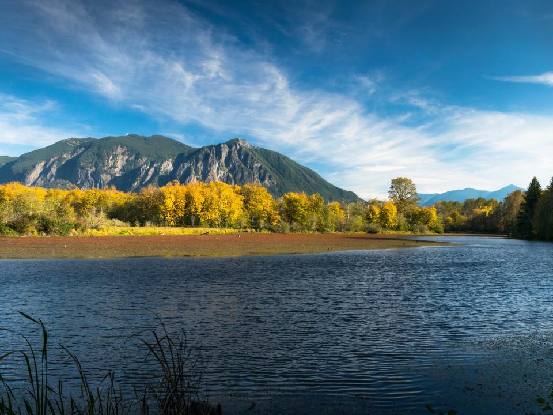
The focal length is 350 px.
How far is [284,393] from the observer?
9.22 meters

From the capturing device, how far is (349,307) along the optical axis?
18.6 m

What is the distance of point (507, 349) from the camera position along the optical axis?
485 inches

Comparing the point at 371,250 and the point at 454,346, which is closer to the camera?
the point at 454,346

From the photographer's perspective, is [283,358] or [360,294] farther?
[360,294]

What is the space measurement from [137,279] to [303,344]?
18.5m

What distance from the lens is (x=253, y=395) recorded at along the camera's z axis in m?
9.12

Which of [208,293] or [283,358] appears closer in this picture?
[283,358]

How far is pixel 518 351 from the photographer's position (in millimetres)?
12070

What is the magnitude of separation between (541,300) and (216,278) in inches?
842

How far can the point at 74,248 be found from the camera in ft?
167

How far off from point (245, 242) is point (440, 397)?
61.3 meters

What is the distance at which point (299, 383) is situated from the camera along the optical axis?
9852mm

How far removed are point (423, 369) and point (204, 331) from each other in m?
8.37

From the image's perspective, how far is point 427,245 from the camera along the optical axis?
3004 inches

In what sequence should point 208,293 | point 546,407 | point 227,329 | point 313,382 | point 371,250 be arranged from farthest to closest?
point 371,250
point 208,293
point 227,329
point 313,382
point 546,407

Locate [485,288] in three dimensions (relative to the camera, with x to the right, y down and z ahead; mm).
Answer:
(14501, 5605, 24078)

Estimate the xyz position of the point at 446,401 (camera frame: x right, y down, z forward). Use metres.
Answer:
(4.25, 4.86, 8.72)

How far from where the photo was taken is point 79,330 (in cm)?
1433

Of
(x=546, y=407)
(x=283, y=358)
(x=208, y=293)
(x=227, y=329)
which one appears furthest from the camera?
(x=208, y=293)

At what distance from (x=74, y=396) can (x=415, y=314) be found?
1473 centimetres

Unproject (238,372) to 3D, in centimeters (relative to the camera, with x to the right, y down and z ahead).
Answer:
(-114, 500, 1054)

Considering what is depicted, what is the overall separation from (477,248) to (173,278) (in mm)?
61391
